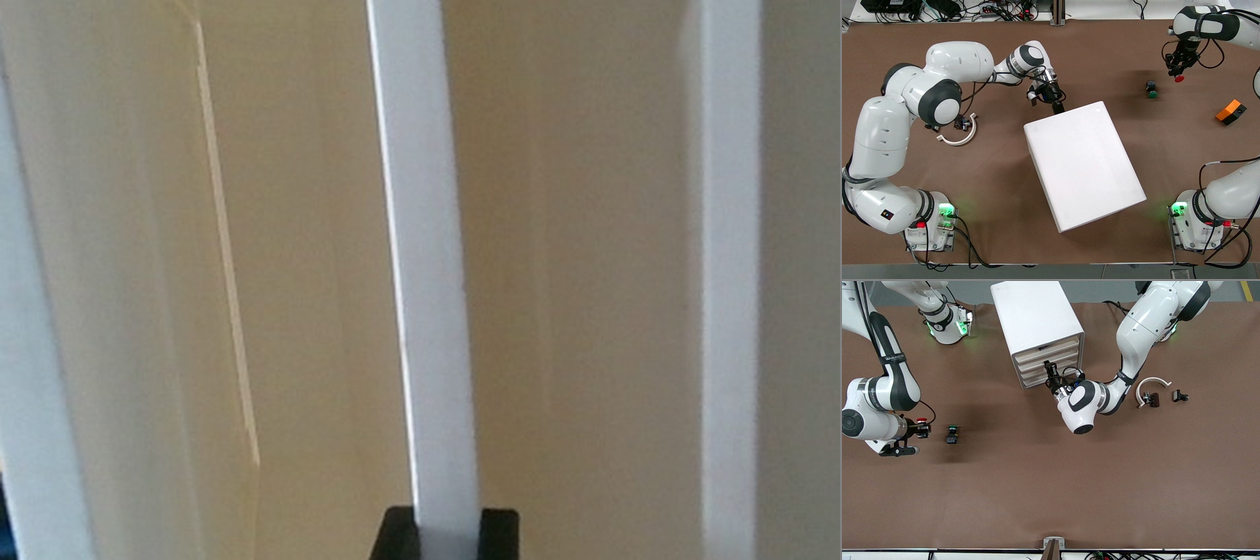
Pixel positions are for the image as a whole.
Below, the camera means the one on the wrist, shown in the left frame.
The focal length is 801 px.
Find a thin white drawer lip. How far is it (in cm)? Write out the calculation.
Position in the image: (428, 233)
Endpoints: (394, 274), (464, 268)
Size in pixels = sqrt((464 - 394)**2 + (274 - 268)**2) = 70 px
True size ~ 1.2 cm
Distance = focal length * true size / size in pixels = 801 * 1.2 / 70 = 13.7 cm
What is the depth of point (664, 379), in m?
0.193
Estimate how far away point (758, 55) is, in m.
0.157
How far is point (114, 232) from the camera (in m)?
0.176
